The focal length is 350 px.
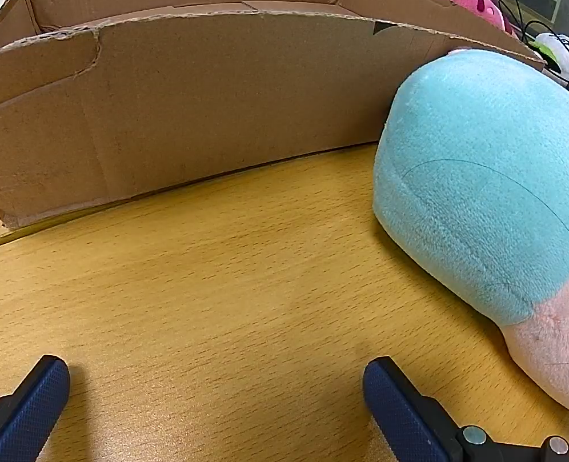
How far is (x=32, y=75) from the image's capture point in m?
0.07

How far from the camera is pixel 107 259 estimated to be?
0.423ft

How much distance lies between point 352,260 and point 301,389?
61 mm

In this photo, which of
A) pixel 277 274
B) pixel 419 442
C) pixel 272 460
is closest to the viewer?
pixel 419 442

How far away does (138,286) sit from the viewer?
12.4 cm

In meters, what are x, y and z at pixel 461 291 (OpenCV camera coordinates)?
(0.069, 0.021, 0.120)

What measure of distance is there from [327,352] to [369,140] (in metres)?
0.13

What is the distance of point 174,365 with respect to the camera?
0.11m

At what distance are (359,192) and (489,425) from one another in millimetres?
126

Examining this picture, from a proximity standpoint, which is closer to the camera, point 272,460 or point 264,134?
point 272,460

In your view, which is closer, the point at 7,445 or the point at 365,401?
the point at 7,445

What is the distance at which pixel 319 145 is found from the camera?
0.18m

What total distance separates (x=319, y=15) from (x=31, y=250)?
0.15m

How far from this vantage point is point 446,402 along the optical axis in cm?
11.3

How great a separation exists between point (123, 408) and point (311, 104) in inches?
5.56

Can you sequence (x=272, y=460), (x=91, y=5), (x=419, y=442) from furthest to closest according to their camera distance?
(x=91, y=5) > (x=272, y=460) > (x=419, y=442)

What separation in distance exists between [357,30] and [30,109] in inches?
4.74

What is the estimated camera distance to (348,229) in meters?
0.16

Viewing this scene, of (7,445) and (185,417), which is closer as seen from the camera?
(7,445)

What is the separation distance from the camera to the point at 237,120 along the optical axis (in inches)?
5.34

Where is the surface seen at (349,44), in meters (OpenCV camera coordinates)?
(0.029, -0.075, 0.126)

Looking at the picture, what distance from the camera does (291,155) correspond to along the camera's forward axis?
0.576 ft

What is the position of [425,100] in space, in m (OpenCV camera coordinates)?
(0.051, -0.046, 0.111)
